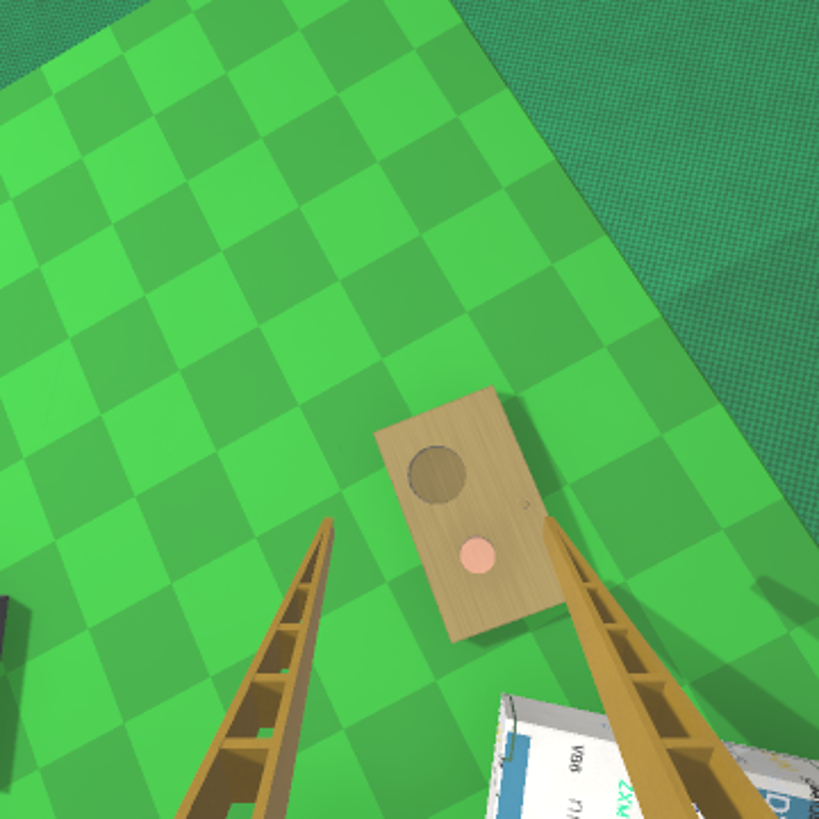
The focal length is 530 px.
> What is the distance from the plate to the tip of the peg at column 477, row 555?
0.4 inches
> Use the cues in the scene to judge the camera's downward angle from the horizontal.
79 degrees
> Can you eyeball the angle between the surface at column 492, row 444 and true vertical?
90 degrees
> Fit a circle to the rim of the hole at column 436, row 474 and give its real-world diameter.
1.0 inches
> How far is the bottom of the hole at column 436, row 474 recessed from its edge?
0.4 inches
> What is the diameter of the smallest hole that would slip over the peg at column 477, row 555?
0.5 inches
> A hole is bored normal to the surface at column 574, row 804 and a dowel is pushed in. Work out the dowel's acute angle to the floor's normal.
0 degrees
